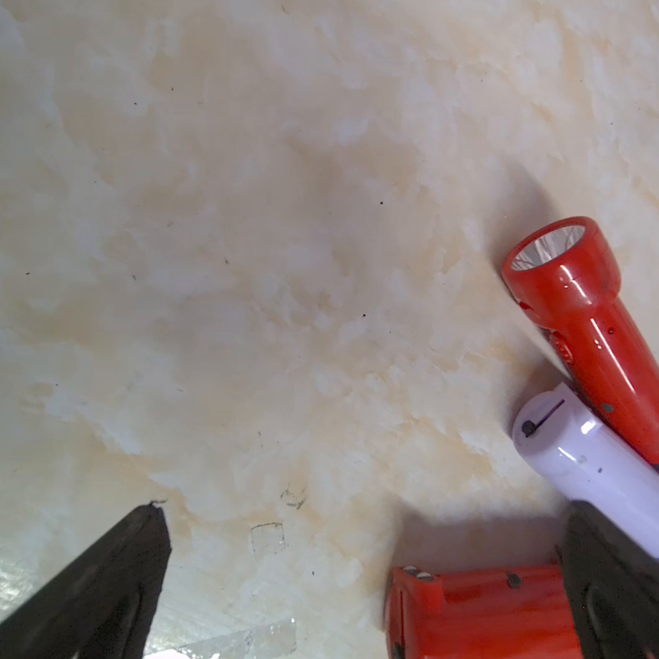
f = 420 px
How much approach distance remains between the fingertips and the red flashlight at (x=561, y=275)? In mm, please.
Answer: 101 millimetres
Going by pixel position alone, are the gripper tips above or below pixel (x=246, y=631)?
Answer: above
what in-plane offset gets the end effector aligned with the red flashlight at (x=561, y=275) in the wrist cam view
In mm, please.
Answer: 88 millimetres right, 15 millimetres up
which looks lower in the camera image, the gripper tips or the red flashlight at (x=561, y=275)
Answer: the gripper tips
